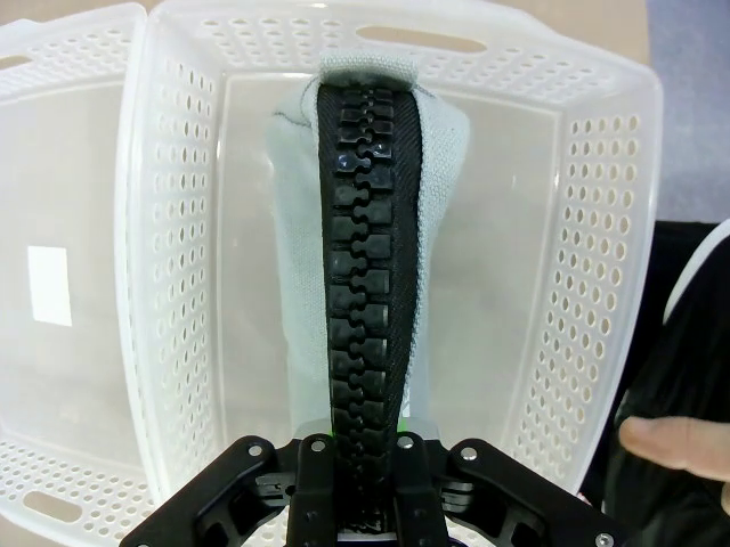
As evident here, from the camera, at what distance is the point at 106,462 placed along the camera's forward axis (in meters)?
0.241

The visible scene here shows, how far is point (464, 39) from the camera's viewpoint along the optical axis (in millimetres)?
143

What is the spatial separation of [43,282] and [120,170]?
14.7 centimetres

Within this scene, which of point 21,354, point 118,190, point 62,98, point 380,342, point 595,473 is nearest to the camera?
point 380,342

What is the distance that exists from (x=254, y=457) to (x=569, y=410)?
16.5 cm

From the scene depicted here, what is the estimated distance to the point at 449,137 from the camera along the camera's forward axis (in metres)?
0.108

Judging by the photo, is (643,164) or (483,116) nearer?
(643,164)

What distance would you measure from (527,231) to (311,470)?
0.179m

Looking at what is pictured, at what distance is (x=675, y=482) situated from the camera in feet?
0.753

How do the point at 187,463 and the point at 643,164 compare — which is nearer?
the point at 643,164

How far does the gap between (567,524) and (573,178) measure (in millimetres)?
178

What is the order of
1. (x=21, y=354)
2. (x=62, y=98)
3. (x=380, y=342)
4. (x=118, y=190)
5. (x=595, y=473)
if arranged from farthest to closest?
(x=595, y=473) > (x=21, y=354) > (x=62, y=98) > (x=118, y=190) > (x=380, y=342)

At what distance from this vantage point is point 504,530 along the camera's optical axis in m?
0.086

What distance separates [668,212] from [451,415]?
141.9 cm

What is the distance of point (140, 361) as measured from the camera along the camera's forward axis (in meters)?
0.148

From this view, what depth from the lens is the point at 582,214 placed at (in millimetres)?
193

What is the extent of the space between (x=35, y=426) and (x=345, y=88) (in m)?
0.326

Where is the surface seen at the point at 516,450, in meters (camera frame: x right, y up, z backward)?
(0.095, -0.106, -0.235)

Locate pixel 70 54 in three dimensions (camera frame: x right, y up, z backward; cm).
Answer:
(-14.1, 11.0, -14.0)

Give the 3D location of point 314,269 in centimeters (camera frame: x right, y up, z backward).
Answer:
(-1.6, 0.4, -13.1)

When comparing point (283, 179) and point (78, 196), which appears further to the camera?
point (78, 196)

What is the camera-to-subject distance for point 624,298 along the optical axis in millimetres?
161

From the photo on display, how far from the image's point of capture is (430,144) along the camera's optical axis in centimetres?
10.3
